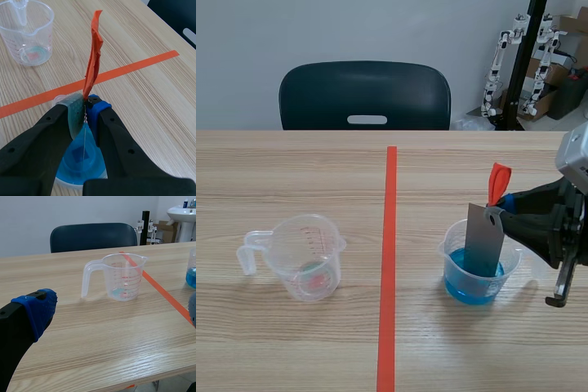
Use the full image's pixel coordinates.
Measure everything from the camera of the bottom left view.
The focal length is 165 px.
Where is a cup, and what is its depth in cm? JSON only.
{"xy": [120, 276], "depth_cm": 32.4}
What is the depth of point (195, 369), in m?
0.237
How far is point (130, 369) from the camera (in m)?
0.229
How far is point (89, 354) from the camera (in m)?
0.252
